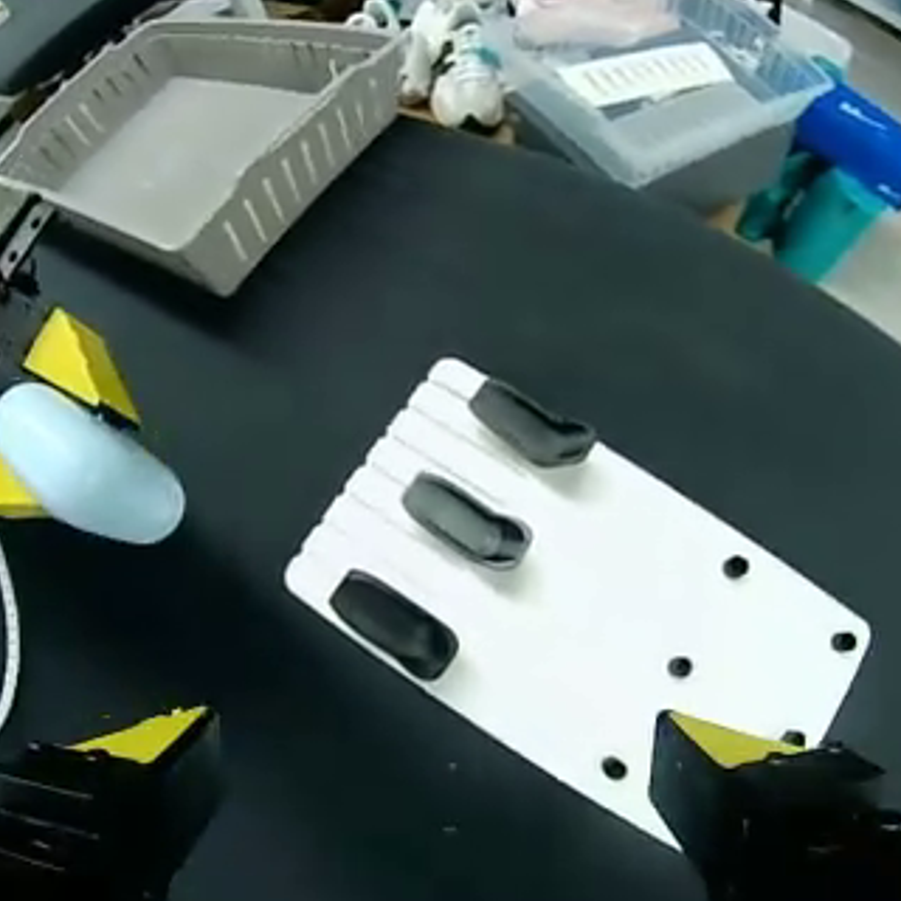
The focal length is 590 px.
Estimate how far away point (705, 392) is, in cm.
32.3
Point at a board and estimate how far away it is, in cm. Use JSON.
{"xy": [651, 643], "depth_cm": 28.2}
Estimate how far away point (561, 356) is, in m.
0.34
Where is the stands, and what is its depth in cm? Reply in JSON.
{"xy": [468, 516], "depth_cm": 28.3}
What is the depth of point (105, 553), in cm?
34.1
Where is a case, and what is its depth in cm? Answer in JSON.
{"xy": [83, 468], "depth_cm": 11.4}
